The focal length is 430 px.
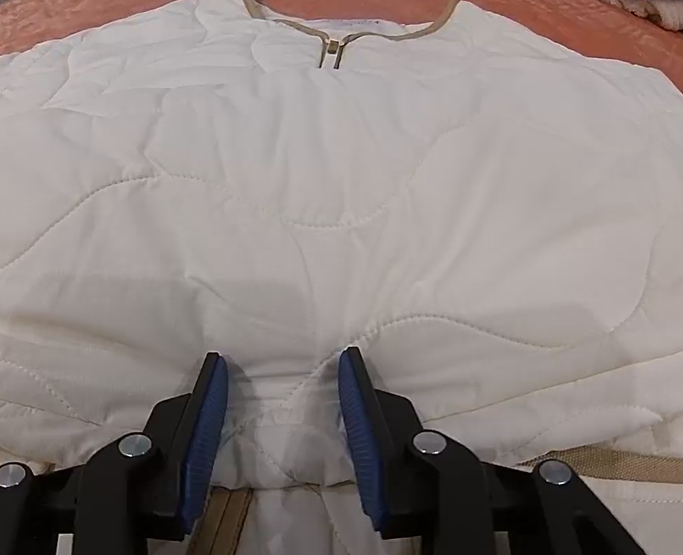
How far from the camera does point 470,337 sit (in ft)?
0.40

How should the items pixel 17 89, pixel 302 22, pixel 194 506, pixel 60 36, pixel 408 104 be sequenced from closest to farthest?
pixel 194 506
pixel 408 104
pixel 17 89
pixel 302 22
pixel 60 36

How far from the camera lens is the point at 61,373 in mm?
102

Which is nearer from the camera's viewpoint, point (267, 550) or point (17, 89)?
point (267, 550)

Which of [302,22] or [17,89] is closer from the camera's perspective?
[17,89]

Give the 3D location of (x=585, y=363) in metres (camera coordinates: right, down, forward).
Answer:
(0.075, 0.027, 0.115)

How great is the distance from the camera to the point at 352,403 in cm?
9.9

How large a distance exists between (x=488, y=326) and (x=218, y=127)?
12.2 centimetres

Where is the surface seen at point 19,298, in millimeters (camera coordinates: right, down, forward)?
(-100, 8, 108)

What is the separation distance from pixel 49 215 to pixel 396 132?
0.14m

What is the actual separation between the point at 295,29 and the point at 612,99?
0.22 metres

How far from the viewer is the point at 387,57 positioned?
236 millimetres

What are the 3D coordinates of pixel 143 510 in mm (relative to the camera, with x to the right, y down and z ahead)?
(-32, 40, 60)

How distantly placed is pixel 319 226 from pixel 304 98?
71 millimetres

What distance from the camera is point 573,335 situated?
0.12 m

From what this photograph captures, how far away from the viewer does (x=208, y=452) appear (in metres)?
0.08

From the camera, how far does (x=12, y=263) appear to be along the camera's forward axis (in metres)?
0.11

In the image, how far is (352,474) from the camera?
10.8 centimetres

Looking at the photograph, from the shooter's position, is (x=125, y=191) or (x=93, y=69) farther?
(x=93, y=69)

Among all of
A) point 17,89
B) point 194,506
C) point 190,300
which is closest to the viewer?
point 194,506

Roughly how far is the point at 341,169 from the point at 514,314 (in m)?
0.08

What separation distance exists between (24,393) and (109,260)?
50mm

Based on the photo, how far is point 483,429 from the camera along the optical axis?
0.11 metres
